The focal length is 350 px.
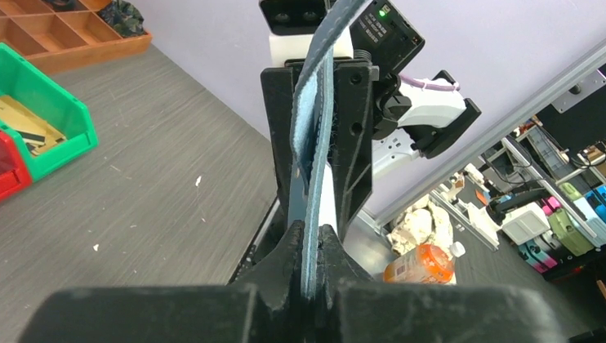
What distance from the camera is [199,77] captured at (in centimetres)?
92.5

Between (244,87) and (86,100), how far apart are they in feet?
1.200

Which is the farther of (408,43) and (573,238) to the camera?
(573,238)

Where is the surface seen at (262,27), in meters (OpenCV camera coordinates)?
(-0.093, -0.334, 0.830)

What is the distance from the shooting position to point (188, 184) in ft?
2.234

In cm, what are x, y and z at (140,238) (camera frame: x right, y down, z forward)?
(-25.3, 10.4, 55.2)

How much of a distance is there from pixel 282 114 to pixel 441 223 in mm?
919

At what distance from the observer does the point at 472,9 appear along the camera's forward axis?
71.1 centimetres

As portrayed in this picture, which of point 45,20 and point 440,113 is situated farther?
point 45,20

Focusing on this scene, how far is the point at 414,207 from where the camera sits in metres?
1.003

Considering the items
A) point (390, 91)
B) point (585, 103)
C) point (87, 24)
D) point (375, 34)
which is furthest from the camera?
point (585, 103)

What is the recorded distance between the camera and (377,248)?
939 millimetres

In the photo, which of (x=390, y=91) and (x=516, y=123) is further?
(x=516, y=123)

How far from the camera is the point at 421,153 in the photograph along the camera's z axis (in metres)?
0.611

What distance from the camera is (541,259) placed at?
13.389ft

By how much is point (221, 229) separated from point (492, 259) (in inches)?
148.04

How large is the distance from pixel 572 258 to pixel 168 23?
16.234 ft

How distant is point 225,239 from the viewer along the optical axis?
65.1 cm

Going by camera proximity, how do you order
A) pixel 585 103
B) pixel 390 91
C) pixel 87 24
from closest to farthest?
1. pixel 390 91
2. pixel 87 24
3. pixel 585 103

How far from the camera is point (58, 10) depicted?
2.281 ft

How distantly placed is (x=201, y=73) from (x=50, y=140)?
0.440 metres

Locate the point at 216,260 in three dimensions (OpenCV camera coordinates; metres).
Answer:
(-0.149, 0.154, 0.614)
